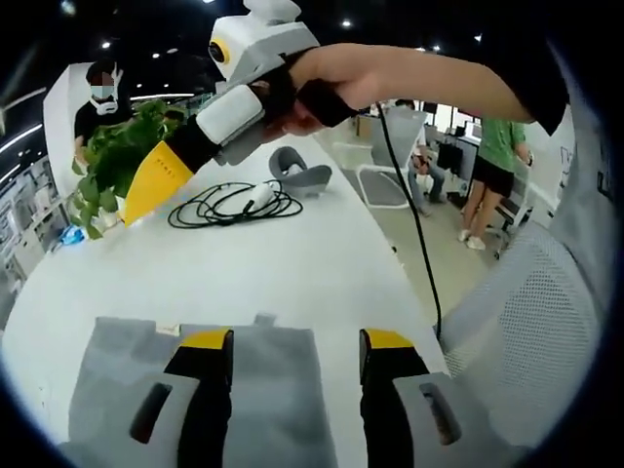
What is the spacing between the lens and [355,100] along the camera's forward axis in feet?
0.44

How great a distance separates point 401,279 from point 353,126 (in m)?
5.60

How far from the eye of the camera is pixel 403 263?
1.44 m

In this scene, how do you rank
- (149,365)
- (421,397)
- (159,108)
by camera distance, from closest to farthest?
(421,397)
(149,365)
(159,108)

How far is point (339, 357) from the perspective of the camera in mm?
186

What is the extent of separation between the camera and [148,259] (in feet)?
1.01

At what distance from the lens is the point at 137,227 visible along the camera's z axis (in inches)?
15.95

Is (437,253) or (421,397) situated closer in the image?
(421,397)

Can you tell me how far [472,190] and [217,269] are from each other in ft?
7.04

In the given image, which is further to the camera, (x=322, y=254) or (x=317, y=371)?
(x=322, y=254)

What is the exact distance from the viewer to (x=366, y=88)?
0.402 feet

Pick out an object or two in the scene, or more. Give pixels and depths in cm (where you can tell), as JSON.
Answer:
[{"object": "towel", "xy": [263, 390], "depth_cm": 15.6}, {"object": "cable", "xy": [232, 203]}, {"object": "plant", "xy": [113, 161]}]

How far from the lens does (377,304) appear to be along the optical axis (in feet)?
0.79

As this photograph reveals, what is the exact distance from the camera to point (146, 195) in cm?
8.3

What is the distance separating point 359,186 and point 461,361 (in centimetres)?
96.5

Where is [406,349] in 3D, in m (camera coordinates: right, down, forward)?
(0.050, 0.055, 0.082)

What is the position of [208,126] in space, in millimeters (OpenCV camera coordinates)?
(-49, -57, 87)

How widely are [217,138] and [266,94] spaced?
0.136 ft
